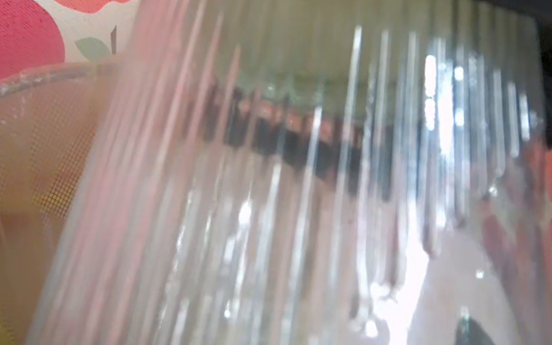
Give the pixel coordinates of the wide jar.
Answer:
[307, 214]

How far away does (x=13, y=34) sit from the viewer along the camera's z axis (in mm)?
475

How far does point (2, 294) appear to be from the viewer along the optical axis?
31.7cm

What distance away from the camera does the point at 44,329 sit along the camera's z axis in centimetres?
6.7

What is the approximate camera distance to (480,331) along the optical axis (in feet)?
0.208

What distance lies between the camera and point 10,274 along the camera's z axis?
0.318 metres

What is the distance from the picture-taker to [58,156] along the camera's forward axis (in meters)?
0.314

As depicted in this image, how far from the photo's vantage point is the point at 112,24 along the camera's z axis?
0.592 metres
